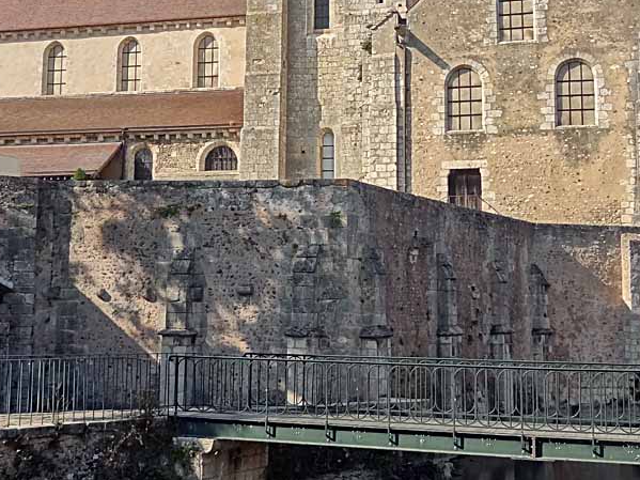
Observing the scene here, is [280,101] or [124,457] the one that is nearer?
[124,457]

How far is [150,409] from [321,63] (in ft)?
54.1

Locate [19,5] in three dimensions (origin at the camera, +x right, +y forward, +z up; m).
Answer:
(-10.22, 33.80, 8.01)

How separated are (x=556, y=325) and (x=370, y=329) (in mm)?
8789

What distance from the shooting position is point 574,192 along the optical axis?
26.5 meters

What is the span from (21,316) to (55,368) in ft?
6.96

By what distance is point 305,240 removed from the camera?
59.2ft

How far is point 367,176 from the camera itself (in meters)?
27.8

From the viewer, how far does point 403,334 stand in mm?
20033

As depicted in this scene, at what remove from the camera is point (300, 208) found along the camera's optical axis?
18.2 meters

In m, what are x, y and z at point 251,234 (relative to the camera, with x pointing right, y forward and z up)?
(-1.26, 18.29, 0.11)

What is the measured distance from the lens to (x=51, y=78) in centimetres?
3294

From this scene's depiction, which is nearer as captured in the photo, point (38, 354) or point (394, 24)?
point (38, 354)

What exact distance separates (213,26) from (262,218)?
14740 millimetres

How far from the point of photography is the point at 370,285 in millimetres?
18178

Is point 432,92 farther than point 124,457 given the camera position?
Yes

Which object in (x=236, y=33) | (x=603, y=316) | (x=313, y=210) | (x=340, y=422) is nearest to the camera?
(x=340, y=422)

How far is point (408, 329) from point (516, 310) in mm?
4938

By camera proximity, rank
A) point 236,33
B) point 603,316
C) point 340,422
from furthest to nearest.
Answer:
point 236,33
point 603,316
point 340,422

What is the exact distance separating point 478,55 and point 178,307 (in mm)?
13204

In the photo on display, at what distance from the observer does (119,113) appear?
97.3ft

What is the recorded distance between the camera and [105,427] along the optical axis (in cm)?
1441

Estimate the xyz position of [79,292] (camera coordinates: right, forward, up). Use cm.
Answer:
(-454, 1897, -97)
